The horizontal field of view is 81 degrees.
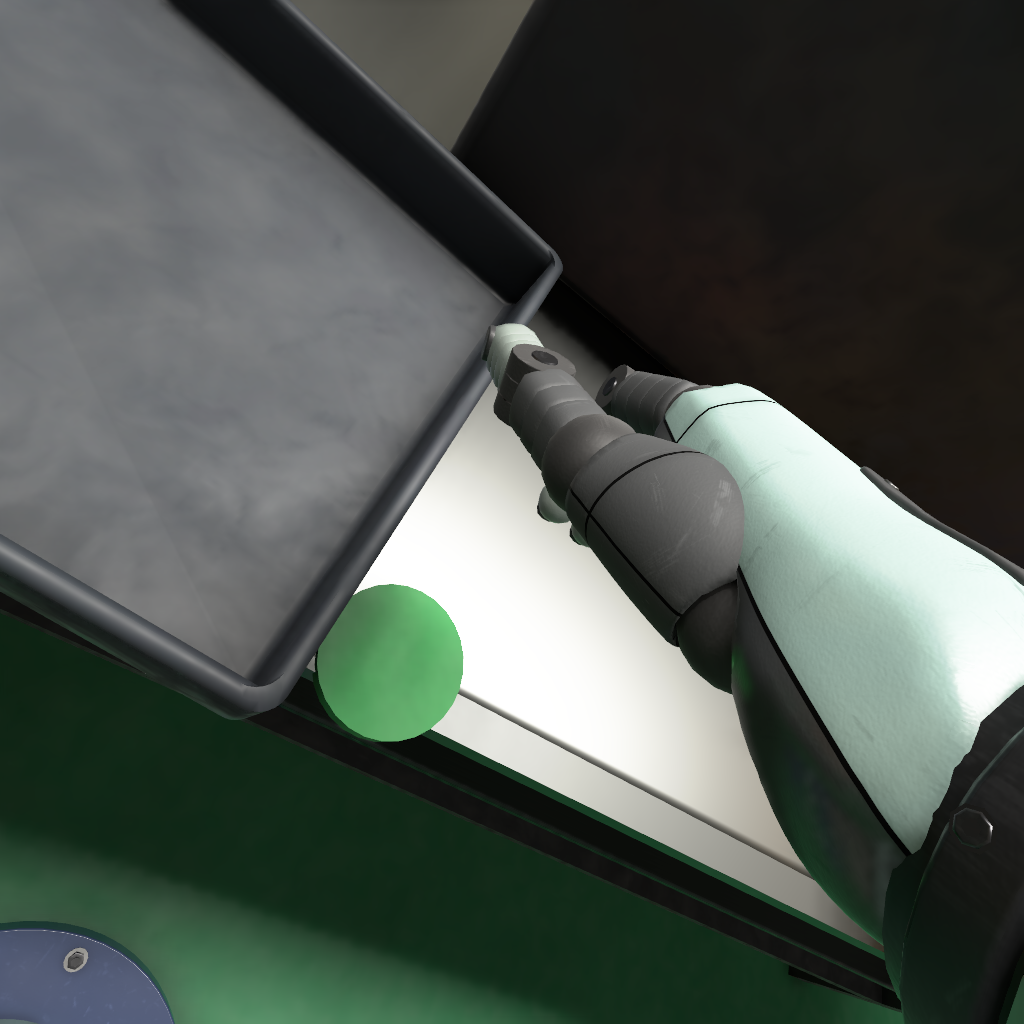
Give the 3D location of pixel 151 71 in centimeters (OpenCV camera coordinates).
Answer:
(-18.5, -22.7, 30.9)

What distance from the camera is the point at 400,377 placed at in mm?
328

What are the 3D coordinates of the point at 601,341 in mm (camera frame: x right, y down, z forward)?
(66, -126, 445)

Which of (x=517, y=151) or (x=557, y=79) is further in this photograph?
(x=517, y=151)

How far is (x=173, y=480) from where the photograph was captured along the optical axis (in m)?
0.250

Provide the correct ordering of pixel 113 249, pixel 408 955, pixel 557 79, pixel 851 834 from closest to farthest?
pixel 851 834, pixel 113 249, pixel 557 79, pixel 408 955

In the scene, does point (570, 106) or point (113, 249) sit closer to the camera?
point (113, 249)

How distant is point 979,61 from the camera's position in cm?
27.3

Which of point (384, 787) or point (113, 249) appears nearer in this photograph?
point (113, 249)

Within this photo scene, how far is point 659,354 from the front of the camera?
1.499 ft

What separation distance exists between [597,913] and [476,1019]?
30.3 cm

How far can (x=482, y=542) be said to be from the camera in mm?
330

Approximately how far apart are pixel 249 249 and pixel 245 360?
6.5 cm

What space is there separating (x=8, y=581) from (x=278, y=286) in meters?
0.185

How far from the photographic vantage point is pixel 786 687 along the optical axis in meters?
0.076

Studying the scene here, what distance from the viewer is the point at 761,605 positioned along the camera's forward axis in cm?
8.4

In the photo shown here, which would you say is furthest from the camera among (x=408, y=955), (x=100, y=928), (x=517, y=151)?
(x=408, y=955)

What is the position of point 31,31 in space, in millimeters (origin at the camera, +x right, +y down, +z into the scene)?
(-225, -225, 282)

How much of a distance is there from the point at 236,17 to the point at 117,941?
1075 mm

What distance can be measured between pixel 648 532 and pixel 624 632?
0.897 ft

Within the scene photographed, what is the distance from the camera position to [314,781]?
3.364 ft

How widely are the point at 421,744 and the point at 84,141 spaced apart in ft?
2.407

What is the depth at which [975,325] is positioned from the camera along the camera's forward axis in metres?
0.366
